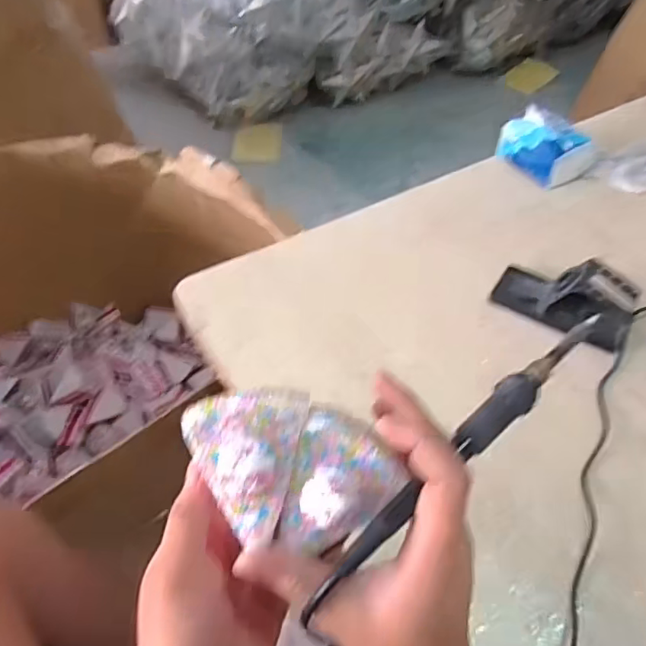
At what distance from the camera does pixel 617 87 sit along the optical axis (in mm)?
2135

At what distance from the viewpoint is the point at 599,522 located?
0.55m

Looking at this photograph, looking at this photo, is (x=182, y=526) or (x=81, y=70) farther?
(x=81, y=70)

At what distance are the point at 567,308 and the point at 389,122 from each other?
2.00 metres

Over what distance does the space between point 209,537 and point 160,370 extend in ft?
3.39

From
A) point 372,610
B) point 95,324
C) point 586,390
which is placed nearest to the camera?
point 372,610

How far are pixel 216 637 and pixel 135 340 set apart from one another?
114.8cm

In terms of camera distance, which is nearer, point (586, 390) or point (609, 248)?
point (586, 390)

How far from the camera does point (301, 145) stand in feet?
7.71

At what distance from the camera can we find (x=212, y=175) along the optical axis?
1.08 m

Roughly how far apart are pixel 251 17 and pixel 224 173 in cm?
127.9

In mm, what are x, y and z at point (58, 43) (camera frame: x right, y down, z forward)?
(-701, -737, 1492)

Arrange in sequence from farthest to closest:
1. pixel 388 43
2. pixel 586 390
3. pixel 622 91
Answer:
1. pixel 388 43
2. pixel 622 91
3. pixel 586 390

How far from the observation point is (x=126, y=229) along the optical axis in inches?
52.98

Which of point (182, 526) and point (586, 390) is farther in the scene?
point (586, 390)

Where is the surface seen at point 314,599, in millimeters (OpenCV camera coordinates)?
(-4, 134, 274)

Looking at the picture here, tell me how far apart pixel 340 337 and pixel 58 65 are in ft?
4.25

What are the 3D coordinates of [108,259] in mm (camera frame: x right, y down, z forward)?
(-515, -152, 1351)

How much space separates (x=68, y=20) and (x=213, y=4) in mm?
836

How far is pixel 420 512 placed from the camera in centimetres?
27.9

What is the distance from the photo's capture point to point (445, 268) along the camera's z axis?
2.565ft

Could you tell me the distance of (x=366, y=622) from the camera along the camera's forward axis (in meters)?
0.28

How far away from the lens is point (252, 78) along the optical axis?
2.18 meters
